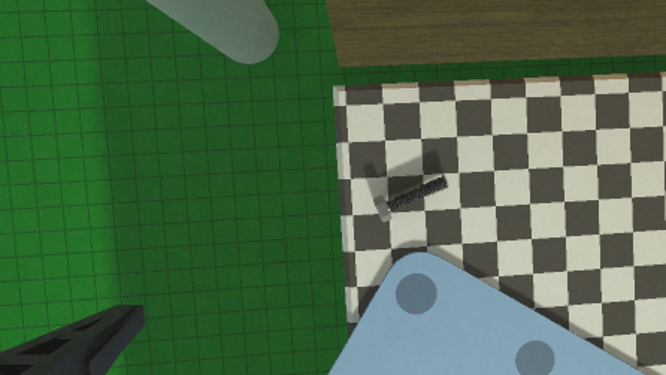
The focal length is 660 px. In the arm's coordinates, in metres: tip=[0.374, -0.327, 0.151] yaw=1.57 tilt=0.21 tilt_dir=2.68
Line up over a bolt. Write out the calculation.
Bolt: pixel (409, 196)
Where the gripper would land: (387, 238)
Gap right in the image ~ 0.007 m
Gap up in the image ~ 0.016 m
Image right, in the arm's axes = (cos(yaw), sin(yaw)) = (cos(1.57), sin(1.57)) = (0.001, 1.000)
Image up, in the arm's axes = (-sin(yaw), cos(yaw)) = (-1.000, 0.001)
Move = gap right * image right + gap up * image up = 0.007 * (0.001, 1.000) + 0.016 * (-1.000, 0.001) = (-0.016, 0.007) m
Goal = tip + move = (0.374, -0.327) + (-0.016, 0.007) = (0.358, -0.320) m
Distance to move = sqrt((-0.016)**2 + 0.007**2) = 0.017 m
Already lined up (within 0.02 m)? 0.017 < 0.02, so yes
